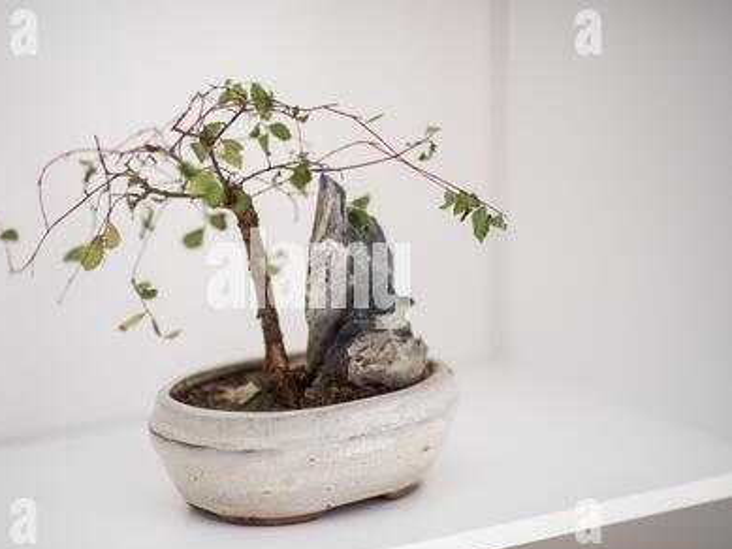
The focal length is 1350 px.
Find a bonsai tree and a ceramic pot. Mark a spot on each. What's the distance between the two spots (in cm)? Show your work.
Bonsai tree: at (230, 187), depth ≈ 83.0 cm
Ceramic pot: at (300, 448), depth ≈ 79.8 cm
Gap in the image plane ≈ 16.3 cm
Depth gap = 83.0 - 79.8 = 3.2 cm
Total distance = √(gap in the image plane² + depth gap²) = √(16.3² + 3.2²) = 16.6 cm
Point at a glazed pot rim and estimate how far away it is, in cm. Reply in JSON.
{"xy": [283, 414], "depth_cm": 80.0}
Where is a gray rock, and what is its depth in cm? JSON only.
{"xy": [356, 303], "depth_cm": 85.6}
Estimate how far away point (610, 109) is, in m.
1.003
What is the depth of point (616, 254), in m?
1.022
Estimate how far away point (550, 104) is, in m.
1.077
